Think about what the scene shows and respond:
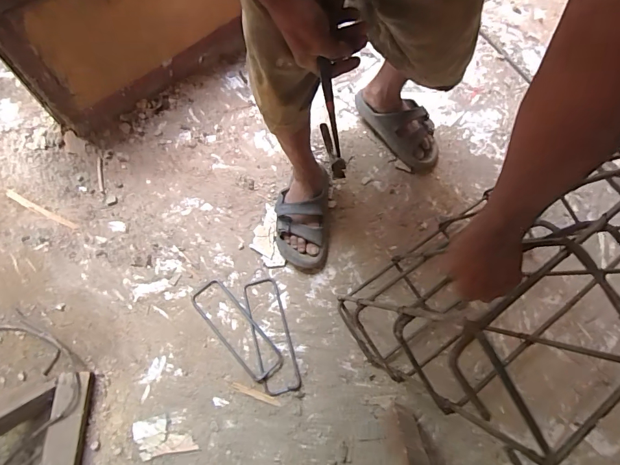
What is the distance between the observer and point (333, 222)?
3.014ft

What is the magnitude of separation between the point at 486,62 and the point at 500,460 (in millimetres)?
1064

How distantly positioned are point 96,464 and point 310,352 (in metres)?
0.458

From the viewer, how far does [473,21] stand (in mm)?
578

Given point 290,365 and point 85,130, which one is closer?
point 290,365

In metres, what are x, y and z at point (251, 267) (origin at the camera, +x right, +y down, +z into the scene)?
(-0.137, 0.083, 0.881)

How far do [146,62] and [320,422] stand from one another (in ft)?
3.139

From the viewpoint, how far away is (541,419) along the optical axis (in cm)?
77.4

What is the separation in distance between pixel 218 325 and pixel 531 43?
1.243 m

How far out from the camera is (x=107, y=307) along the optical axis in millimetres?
841

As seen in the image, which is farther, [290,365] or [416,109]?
[416,109]

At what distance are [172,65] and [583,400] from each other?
1268 mm

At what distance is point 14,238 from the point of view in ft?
2.928

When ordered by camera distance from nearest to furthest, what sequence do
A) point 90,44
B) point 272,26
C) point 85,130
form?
point 272,26 < point 90,44 < point 85,130

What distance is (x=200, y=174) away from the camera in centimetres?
98.8

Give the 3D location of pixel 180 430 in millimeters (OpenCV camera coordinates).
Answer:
(-256, 390, 744)

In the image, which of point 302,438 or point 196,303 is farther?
point 196,303

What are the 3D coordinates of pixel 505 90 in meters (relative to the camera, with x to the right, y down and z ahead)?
(0.575, -0.417, 1.108)

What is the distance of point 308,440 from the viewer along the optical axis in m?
0.744

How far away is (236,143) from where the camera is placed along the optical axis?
3.338 feet

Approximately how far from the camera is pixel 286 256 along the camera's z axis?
2.853 feet

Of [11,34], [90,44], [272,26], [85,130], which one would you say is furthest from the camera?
[85,130]

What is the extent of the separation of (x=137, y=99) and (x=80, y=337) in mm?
627
